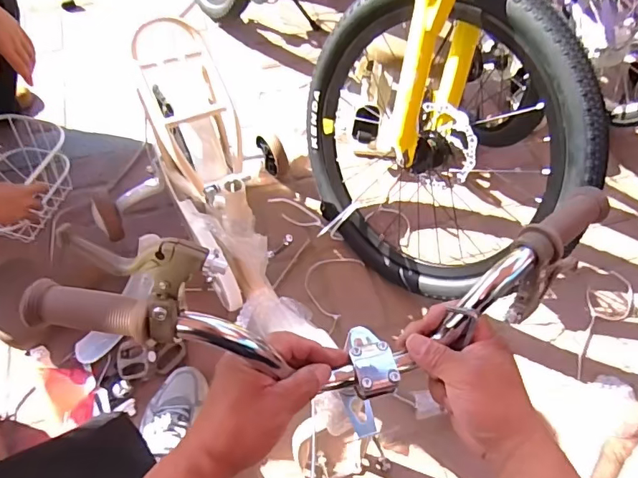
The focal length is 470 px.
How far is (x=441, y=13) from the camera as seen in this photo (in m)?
0.619

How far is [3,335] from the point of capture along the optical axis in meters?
0.796

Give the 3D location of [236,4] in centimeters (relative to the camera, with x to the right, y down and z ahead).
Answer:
(-20.2, -57.3, 114.3)

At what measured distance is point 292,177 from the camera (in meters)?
1.043

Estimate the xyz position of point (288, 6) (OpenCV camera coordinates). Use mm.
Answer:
(-90, -691, 1391)

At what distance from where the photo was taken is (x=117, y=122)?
122.7 centimetres

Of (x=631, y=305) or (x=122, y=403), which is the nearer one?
(x=122, y=403)

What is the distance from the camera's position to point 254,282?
0.779 meters

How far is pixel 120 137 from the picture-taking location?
1.229 m

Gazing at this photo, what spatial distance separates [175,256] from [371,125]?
79.4cm

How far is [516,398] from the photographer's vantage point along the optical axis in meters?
0.375

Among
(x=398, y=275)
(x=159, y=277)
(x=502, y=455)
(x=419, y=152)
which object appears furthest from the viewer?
(x=398, y=275)

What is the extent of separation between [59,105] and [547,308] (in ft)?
3.920

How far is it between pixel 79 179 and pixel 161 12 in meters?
0.538

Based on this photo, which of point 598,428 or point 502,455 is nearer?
point 502,455

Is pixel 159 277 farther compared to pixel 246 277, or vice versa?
pixel 246 277

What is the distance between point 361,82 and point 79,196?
27.01 inches

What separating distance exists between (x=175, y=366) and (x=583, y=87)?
758 millimetres

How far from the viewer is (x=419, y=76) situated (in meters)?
0.675

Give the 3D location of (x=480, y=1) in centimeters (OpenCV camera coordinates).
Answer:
(22.0, -32.5, 63.9)

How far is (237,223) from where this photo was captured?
0.725 m

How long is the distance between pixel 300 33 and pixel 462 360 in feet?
3.791

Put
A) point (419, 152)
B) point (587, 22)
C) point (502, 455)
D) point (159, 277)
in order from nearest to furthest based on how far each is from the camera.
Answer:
1. point (159, 277)
2. point (502, 455)
3. point (419, 152)
4. point (587, 22)
